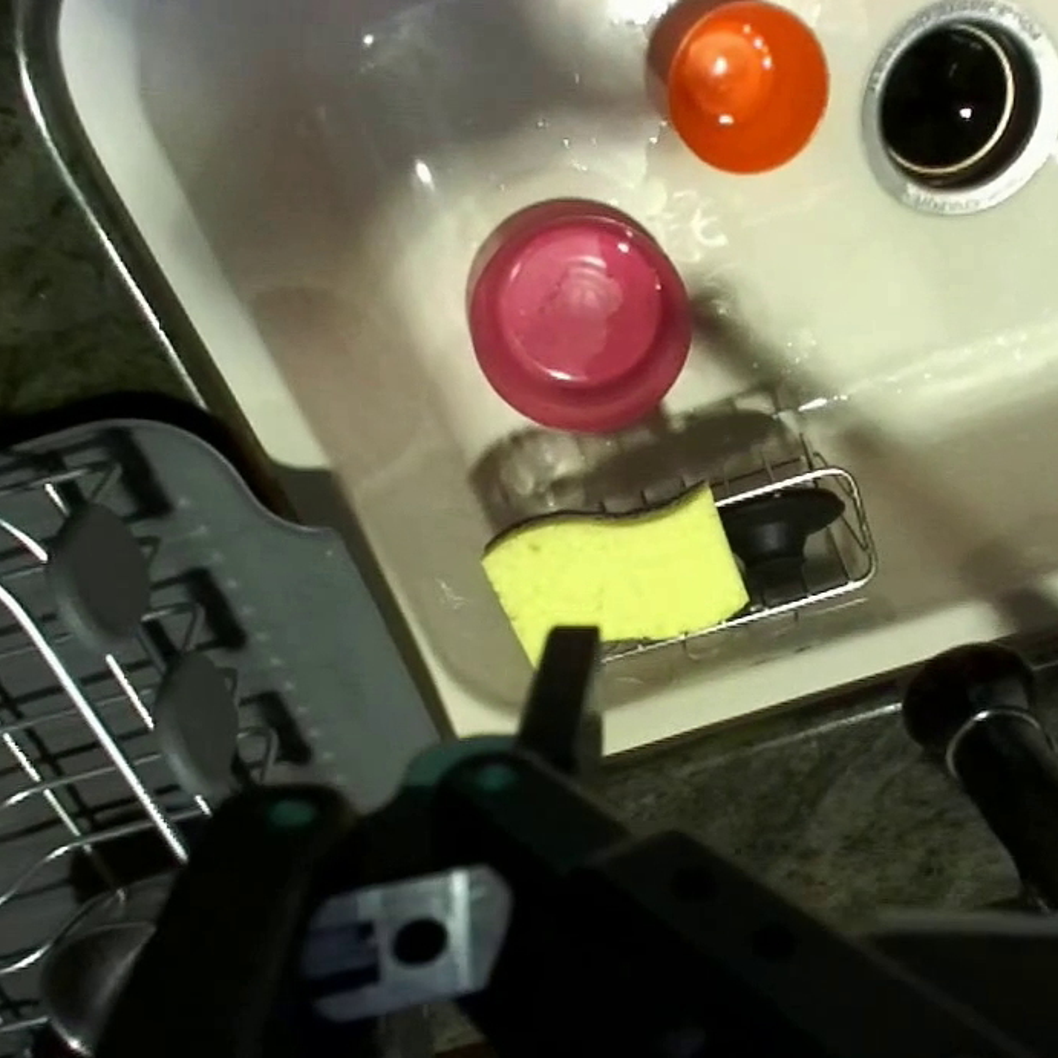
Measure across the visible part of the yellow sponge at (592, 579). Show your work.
True size ≈ 11.4 cm
Endpoints: (500, 597), (732, 553)
Size in pixels = √((732 − 500)² + (597 − 553)²) = 236 px
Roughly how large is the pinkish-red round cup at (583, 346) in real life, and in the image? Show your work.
True size ≈ 12.9 cm
Endpoints: (559, 201), (598, 432)
Size in pixels = √((598 − 559)² + (432 − 201)²) = 234 px
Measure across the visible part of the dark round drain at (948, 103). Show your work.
True size ≈ 8.5 cm
Endpoints: (888, 78), (1026, 136)
Size in pixels = √((1026 − 888)² + (136 − 78)²) = 150 px
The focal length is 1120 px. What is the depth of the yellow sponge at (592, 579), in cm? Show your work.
Depth = focal length × true size / size in pixels = 1120 × 11.4 / 236 = 54.1 cm
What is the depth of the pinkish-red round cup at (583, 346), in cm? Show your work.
Depth = focal length × true size / size in pixels = 1120 × 12.9 / 234 = 61.7 cm
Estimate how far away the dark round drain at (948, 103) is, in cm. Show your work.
Depth = focal length × true size / size in pixels = 1120 × 8.5 / 150 = 63.5 cm
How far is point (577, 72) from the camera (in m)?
0.594
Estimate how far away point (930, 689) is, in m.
0.273
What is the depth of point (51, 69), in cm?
39.9
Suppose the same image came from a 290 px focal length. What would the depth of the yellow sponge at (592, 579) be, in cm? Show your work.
Depth = focal length × true size / size in pixels = 290 × 11.4 / 236 = 14.0 cm
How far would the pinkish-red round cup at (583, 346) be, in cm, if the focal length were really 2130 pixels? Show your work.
Depth = focal length × true size / size in pixels = 2130 × 12.9 / 234 = 117.4 cm
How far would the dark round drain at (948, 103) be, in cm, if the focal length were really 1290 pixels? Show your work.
Depth = focal length × true size / size in pixels = 1290 × 8.5 / 150 = 73.1 cm
